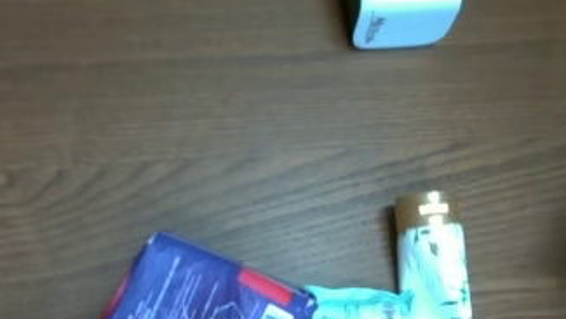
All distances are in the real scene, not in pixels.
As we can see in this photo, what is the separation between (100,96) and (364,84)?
0.22 meters

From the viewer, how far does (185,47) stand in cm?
48.2

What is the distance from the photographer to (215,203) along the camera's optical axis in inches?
17.32

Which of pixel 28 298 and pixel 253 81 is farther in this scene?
pixel 253 81

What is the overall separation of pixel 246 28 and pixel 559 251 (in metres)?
0.33

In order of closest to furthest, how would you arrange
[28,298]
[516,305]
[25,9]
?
[28,298], [516,305], [25,9]

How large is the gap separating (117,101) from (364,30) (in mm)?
211

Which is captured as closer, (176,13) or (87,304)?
(87,304)

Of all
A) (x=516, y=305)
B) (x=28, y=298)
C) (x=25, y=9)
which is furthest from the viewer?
(x=25, y=9)

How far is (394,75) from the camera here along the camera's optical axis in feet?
1.64

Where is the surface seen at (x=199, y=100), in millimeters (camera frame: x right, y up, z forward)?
(-68, 48, 468)

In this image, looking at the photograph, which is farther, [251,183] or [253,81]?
[253,81]

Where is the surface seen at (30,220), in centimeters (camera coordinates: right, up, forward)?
(-18.3, -4.5, 41.7)

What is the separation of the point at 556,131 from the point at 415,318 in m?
0.23

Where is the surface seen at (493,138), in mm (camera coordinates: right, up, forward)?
(186, 18, 493)

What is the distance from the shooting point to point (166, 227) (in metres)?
0.43

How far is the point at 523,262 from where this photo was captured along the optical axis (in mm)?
457

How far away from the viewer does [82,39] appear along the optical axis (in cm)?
47.2

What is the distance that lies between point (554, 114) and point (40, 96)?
1.450 feet

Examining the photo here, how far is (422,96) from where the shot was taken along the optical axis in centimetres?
49.7

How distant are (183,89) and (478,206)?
10.36 inches

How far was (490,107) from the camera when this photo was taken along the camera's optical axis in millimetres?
503

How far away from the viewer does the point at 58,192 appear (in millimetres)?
427
